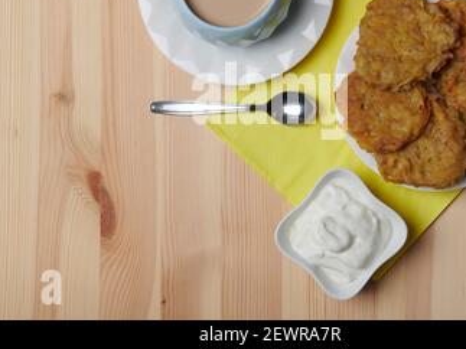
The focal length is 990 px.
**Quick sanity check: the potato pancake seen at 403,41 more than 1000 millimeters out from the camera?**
No.

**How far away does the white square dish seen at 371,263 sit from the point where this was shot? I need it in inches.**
32 inches.

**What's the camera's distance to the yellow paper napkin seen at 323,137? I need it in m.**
0.85 meters.

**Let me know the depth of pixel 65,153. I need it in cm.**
88 centimeters.

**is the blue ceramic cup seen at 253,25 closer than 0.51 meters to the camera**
No.

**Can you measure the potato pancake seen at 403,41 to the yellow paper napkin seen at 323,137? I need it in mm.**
110 millimeters.

